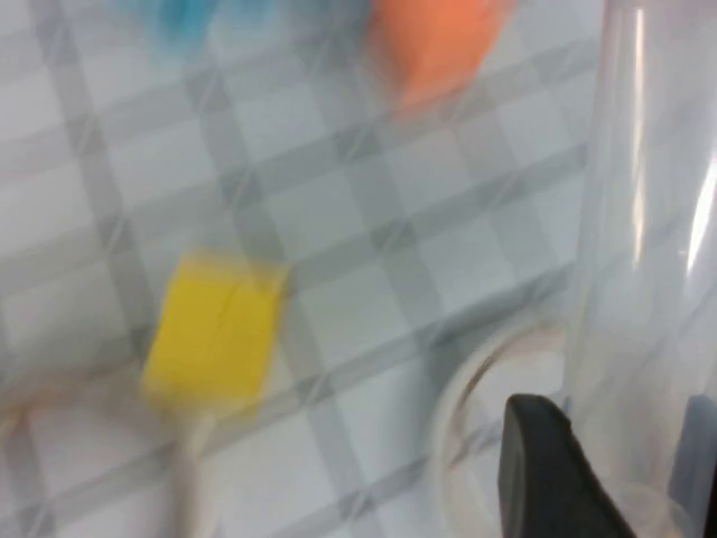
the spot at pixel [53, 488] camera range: 22.7 centimetres
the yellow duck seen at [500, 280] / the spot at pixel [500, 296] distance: not in frame
